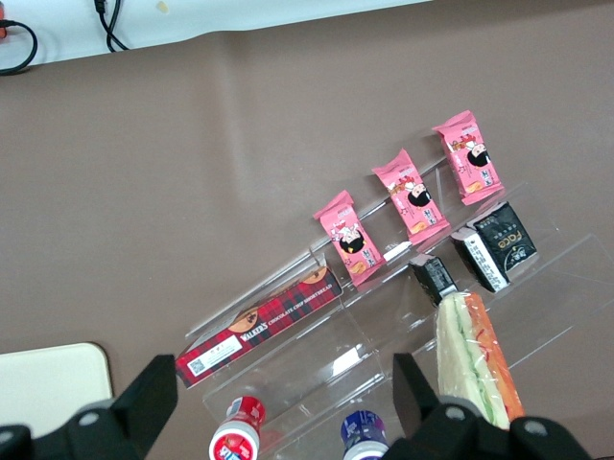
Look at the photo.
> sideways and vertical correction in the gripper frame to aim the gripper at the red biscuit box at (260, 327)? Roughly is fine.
left 6 cm, down 11 cm
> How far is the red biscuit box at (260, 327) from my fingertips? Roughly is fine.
around 33 cm
